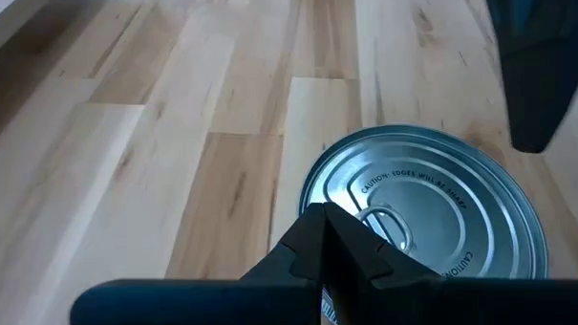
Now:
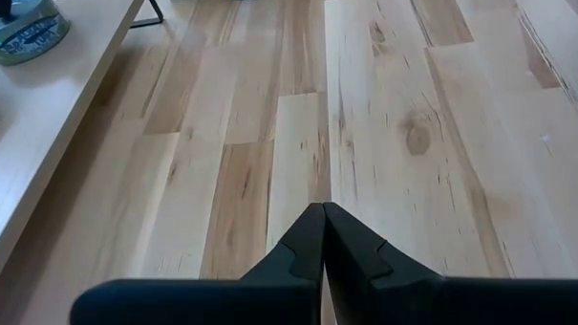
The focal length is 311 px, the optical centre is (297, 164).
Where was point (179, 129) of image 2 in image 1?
[144, 101]
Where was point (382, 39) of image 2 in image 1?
[429, 28]
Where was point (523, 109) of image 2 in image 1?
out of view
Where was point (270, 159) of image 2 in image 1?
[277, 160]
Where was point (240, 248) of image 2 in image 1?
hidden
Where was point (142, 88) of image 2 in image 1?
[100, 40]
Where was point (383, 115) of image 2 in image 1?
[437, 120]
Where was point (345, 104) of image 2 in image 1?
[384, 99]
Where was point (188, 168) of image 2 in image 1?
[150, 159]
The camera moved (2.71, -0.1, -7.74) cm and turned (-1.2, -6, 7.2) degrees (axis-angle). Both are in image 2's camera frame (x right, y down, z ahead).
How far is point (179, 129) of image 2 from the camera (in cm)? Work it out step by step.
Match in image 1: (144, 101)
Lens distortion: small
Corrected for the turn = (144, 101) rotated by (1.2, 6, -7.2) degrees = (175, 114)
Disparity in y = 114 - 129 = -15 px
Pixels from centre = 114 - 164 = -50 px
Depth = (focal length × move down - pixels from centre × move ahead) / disparity = (311 × (-0.1) - (-50) × (-7.74)) / (-15) = (-31.1 - 387) / (-15) = -418.1 / (-15) = 27.9 cm
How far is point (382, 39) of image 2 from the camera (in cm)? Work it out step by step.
Match in image 1: (429, 28)
Lens distortion: small
Corrected for the turn = (429, 28) rotated by (1.2, 6, -7.2) degrees = (451, -5)
Disparity in x = 451 - 382 = 69 px
Pixels from centre = 451 - 297 = 154 px
Depth = (focal length × move right - pixels from centre × move ahead) / disparity = (311 × 2.71 - 154 × (-7.74)) / 69 = (842.81 - (-1191.96)) / 69 = 2034.77 / 69 = 29.5 cm
